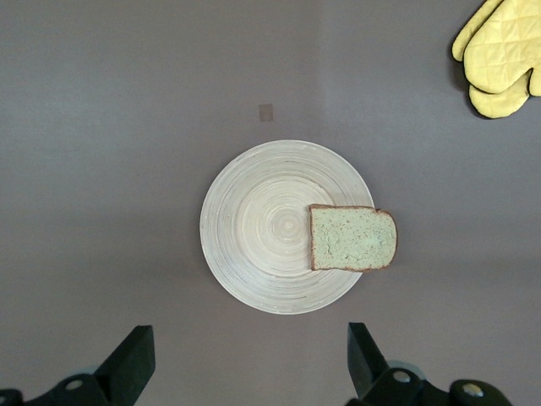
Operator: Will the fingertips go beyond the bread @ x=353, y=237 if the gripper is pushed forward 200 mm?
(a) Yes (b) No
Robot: b
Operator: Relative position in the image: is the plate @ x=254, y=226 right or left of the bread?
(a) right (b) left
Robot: b
